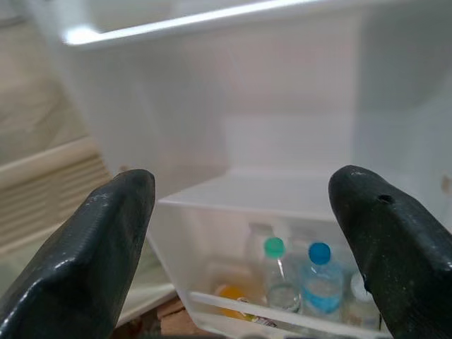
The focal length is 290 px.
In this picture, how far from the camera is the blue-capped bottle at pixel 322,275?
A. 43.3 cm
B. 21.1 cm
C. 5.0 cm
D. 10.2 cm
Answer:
A.
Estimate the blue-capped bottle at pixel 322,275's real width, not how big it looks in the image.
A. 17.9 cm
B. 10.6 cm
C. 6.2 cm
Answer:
C.
